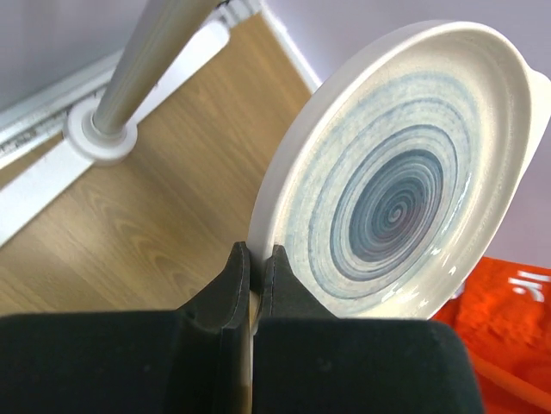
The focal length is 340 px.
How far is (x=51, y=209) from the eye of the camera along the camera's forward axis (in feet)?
0.953

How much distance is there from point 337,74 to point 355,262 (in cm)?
10.4

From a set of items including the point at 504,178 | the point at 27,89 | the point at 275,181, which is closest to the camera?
the point at 275,181

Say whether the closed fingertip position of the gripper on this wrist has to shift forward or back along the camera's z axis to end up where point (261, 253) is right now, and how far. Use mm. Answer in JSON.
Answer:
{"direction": "back", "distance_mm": 25}

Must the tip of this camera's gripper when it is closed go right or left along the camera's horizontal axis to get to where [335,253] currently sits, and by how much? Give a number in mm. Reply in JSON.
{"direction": "right", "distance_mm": 36}

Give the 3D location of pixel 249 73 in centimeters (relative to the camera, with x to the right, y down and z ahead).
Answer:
(-3.7, -17.6, 43.0)

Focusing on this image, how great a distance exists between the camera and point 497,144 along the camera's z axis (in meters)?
0.201

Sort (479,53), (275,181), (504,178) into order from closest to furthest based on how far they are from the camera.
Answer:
1. (275,181)
2. (479,53)
3. (504,178)

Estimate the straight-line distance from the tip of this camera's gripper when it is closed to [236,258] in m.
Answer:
0.028

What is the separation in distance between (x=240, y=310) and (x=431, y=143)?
144 mm

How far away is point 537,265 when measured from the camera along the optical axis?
50.5 cm

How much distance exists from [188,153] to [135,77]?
0.585ft

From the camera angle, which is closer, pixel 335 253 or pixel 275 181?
pixel 275 181

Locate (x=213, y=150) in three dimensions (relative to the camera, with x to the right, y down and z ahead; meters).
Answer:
(-0.074, -0.069, 0.387)

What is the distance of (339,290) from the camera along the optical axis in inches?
7.35

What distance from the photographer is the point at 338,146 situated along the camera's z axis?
14.2 centimetres

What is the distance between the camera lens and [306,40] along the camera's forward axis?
1.572ft

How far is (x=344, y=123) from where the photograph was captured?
0.137 meters

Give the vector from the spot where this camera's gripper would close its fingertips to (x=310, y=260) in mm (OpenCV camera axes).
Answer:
(22, 5, 14)

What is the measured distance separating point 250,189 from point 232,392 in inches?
13.86

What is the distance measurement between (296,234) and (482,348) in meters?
0.314

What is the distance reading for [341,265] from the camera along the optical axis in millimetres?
179

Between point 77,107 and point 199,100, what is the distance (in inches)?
5.25

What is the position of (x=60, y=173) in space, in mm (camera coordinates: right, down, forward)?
(-182, -31, 280)

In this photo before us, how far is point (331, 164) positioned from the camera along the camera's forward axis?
14.4 cm

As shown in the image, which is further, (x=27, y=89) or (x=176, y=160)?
(x=176, y=160)

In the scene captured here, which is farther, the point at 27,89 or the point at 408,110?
the point at 27,89
